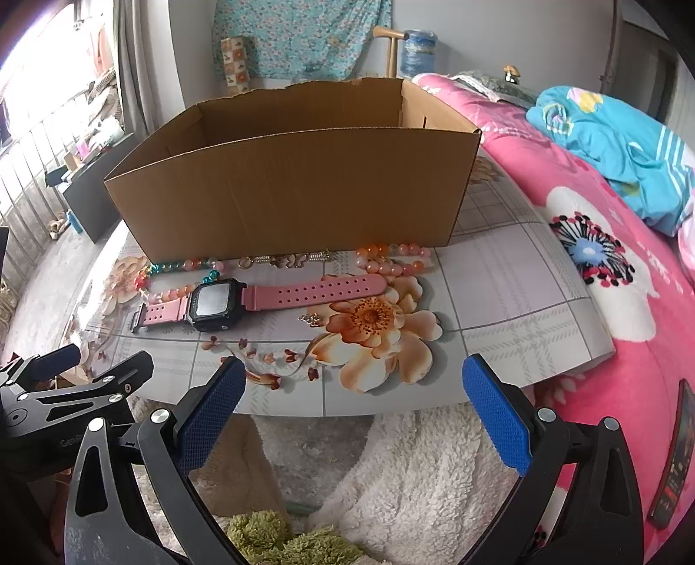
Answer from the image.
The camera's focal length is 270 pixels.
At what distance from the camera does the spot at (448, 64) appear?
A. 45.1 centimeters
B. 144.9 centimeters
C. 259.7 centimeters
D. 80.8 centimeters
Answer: B. 144.9 centimeters
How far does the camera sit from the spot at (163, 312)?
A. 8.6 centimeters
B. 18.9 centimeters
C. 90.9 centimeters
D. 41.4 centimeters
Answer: B. 18.9 centimeters
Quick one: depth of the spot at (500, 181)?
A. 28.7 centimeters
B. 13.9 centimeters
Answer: A. 28.7 centimeters
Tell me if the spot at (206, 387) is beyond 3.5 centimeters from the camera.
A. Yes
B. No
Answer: A. Yes
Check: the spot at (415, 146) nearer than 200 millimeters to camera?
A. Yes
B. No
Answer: A. Yes
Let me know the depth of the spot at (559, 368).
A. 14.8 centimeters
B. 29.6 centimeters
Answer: A. 14.8 centimeters
